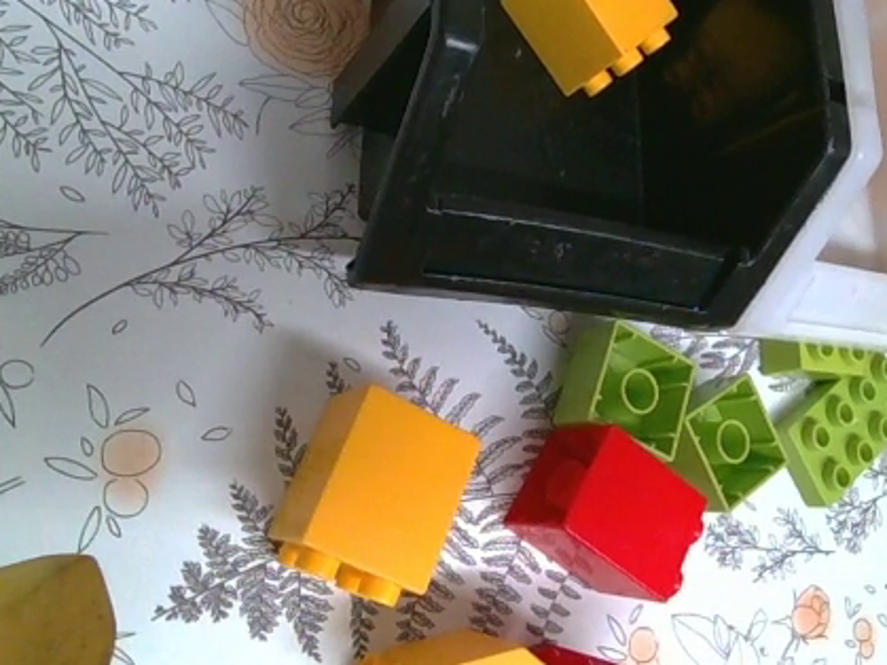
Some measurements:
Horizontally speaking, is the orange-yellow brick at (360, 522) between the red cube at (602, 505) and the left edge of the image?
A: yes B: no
A
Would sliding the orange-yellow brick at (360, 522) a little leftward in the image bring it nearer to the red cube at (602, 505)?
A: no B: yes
A
